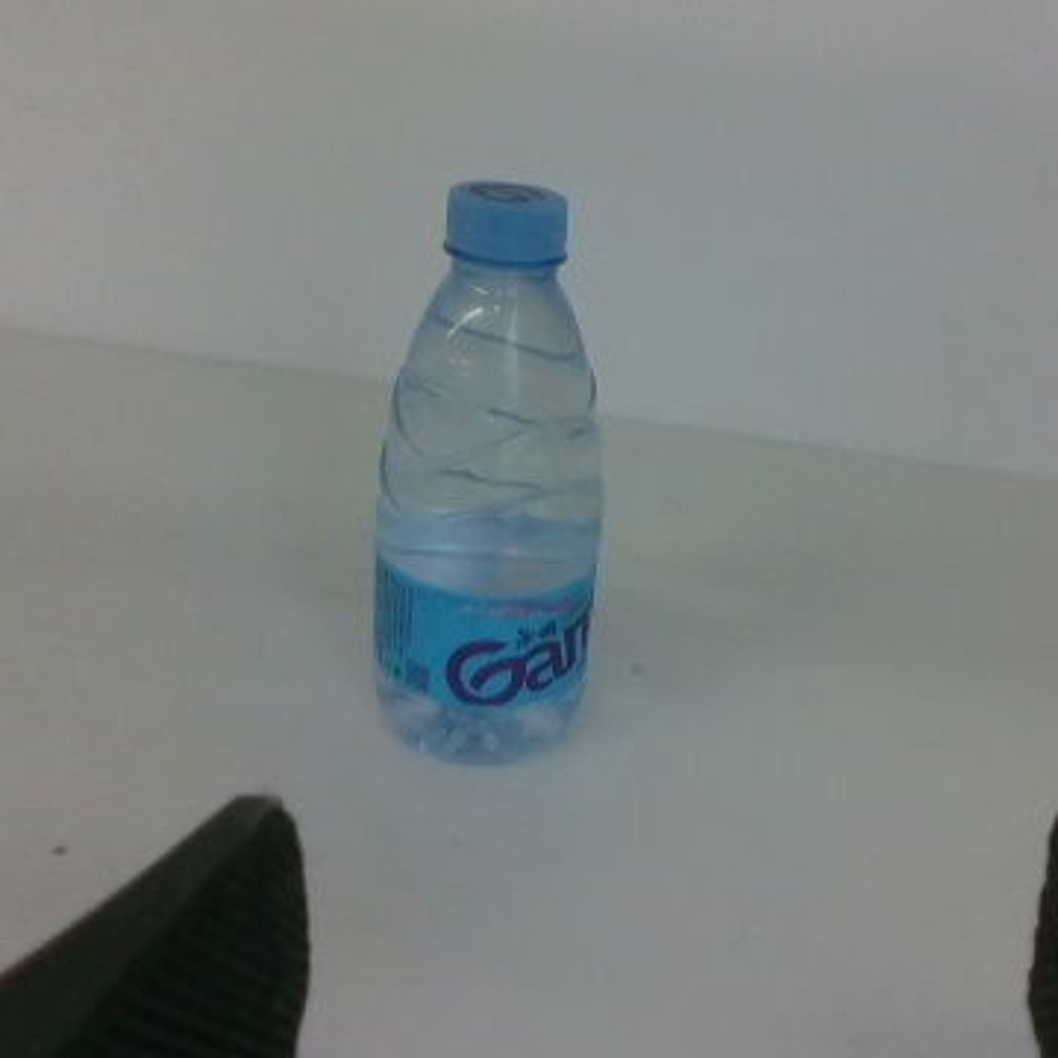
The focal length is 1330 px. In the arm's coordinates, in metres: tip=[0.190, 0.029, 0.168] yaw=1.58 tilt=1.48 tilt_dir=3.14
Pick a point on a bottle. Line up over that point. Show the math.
Bottle: pixel (495, 483)
Where the gripper would land: below the image
Offset right in the image ~ -0.032 m
Offset up in the image ~ 0.242 m
Image right, in the arm's axes = (cos(yaw), sin(yaw)) = (cos(1.58), sin(1.58)) = (-0.009, 1.000)
Image up, in the arm's axes = (-sin(yaw), cos(yaw)) = (-1.000, -0.009)
Move = offset right * image right + offset up * image up = -0.032 * (-0.009, 1.000) + 0.242 * (-1.000, -0.009) = (-0.242, -0.034) m
Goal = tip + move = (0.190, 0.029) + (-0.242, -0.034) = (-0.052, -0.005) m
Distance to move = sqrt((-0.242)**2 + (-0.034)**2) = 0.244 m
Already lined up (within 0.02 m)? 0.244 >= 0.02, so no
